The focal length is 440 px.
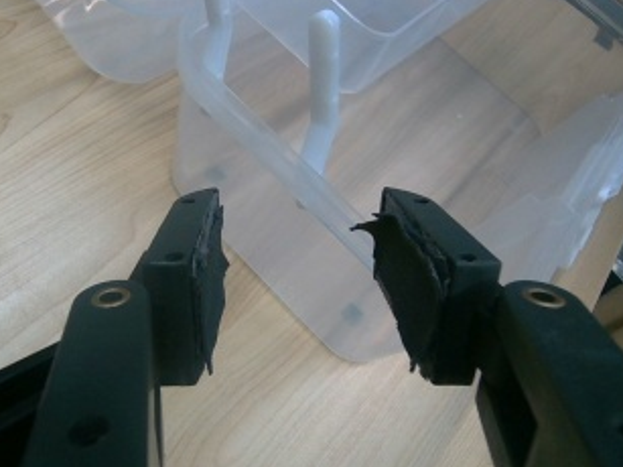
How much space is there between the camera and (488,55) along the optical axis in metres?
0.443

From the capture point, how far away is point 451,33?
1.443 ft

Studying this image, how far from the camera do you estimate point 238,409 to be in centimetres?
22.0

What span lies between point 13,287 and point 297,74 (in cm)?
24.4

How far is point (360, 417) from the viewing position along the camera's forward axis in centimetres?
24.3

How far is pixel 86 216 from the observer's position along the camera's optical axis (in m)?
0.233

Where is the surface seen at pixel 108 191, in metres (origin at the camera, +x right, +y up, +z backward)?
(-0.118, 0.024, -0.243)

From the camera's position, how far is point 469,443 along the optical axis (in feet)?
0.853

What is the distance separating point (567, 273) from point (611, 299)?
4.30 inches

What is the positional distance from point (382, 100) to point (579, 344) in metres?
0.319

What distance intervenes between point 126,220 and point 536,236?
214mm

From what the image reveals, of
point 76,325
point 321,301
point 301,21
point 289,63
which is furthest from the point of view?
point 289,63

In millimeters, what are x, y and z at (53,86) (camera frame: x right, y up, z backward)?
(-162, 93, -259)

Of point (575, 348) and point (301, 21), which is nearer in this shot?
point (575, 348)

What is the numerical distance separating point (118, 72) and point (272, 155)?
0.174 m

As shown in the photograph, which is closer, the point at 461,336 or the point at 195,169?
the point at 461,336

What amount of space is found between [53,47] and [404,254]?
0.287 metres

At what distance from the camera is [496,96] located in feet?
1.372

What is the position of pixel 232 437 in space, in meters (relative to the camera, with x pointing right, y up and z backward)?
(-0.039, -0.101, -0.214)

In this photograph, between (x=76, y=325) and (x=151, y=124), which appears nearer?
(x=76, y=325)

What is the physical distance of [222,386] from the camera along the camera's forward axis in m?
0.222

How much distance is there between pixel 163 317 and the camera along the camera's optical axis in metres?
0.079

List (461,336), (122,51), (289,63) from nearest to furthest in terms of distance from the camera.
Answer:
1. (461,336)
2. (122,51)
3. (289,63)
